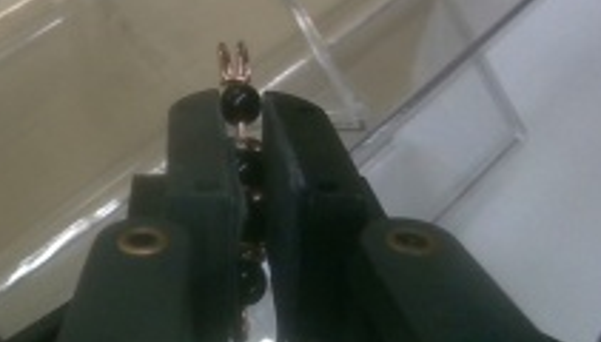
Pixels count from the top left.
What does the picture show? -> Two dark gripper jaws hold a strand of shiny black beads with copper-coloured metal parts, with clear plastic pieces behind them.
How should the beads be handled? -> Grip the strand gently so the beads and thin metal links aren't bent or broken.
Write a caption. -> A dark gripper holds a string of black beads near clear plastic.
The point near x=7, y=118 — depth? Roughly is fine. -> About 20 cm
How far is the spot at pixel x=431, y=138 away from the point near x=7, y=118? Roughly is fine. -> About 26 cm
